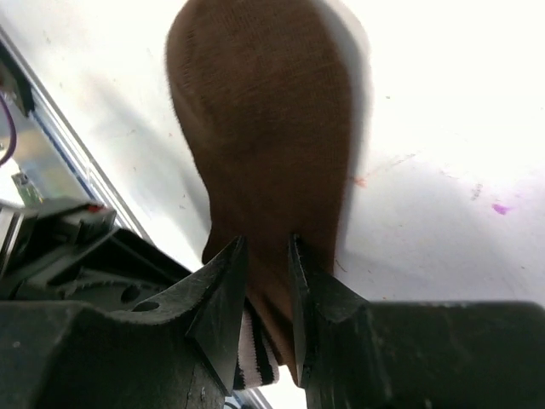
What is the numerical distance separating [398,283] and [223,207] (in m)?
0.090

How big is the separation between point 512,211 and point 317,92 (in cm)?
6.1

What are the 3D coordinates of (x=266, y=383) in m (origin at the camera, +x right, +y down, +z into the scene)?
(-0.007, 0.103, 0.190)

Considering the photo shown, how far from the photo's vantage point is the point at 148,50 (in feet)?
0.518

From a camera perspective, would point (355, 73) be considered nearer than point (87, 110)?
Yes

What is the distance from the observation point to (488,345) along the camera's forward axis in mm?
31

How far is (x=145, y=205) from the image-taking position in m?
0.277

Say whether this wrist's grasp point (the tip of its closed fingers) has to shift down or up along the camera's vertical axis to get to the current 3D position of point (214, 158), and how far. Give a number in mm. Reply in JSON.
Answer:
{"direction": "up", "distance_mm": 38}

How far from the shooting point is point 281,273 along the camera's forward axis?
0.165 m

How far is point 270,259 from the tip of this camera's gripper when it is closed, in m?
0.018

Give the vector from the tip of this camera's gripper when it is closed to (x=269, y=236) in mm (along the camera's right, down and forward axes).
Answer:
(1, -3, 6)

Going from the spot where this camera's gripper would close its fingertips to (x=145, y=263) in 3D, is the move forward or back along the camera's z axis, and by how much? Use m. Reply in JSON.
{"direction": "forward", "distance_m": 0.024}

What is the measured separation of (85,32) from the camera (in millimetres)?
196

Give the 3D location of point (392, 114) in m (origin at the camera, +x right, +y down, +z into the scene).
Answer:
(0.031, -0.024, 0.090)

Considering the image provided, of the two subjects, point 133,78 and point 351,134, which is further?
point 133,78

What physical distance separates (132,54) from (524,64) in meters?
0.170

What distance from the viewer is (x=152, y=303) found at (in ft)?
0.251

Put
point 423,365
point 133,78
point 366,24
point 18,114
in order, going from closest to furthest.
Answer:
point 423,365, point 366,24, point 133,78, point 18,114

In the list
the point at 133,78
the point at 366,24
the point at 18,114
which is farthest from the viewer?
the point at 18,114

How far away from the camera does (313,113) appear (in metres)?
0.105

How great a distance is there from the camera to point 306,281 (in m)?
0.093

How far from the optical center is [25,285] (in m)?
0.097

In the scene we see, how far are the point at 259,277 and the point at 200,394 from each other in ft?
0.338

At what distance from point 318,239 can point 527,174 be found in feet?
0.248

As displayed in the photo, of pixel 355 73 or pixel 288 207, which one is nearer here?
pixel 355 73

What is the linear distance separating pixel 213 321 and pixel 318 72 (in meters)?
0.074

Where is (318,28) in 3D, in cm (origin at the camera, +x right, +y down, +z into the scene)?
(1.1, -4.7, 9.0)
